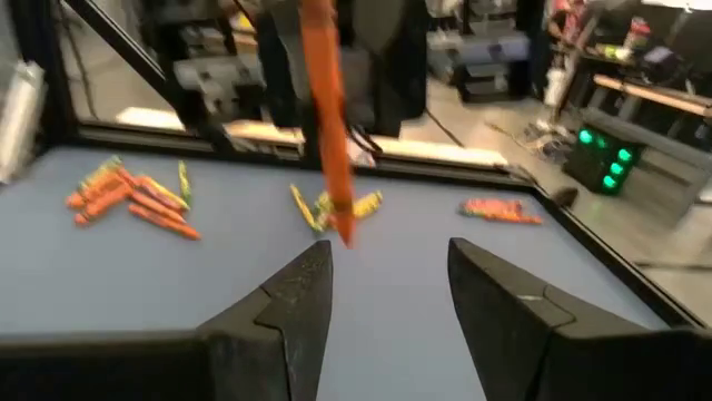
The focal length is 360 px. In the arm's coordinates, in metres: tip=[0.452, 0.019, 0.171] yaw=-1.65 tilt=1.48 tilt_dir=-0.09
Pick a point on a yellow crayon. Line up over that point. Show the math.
Yellow crayon: pixel (303, 206)
Going straight down, the gripper lands: below the image
Error right in the image ≈ -0.053 m
Error up in the image ≈ 0.315 m
Image right, in the arm's axes = (cos(yaw), sin(yaw)) = (cos(-1.65), sin(-1.65)) = (-0.079, -0.997)
Image up, in the arm's axes = (-sin(yaw), cos(yaw)) = (0.997, -0.079)
Move = error right × image right + error up × image up = -0.053 × (-0.079, -0.997) + 0.315 × (0.997, -0.079) = (0.318, 0.028) m
New position = tip + move = (0.452, 0.019) + (0.318, 0.028) = (0.770, 0.047) m
Distance to move = √(0.318² + 0.028²) = 0.319 m
Lined up to begin with (within 0.02 m)? 0.319 ≥ 0.02, so no
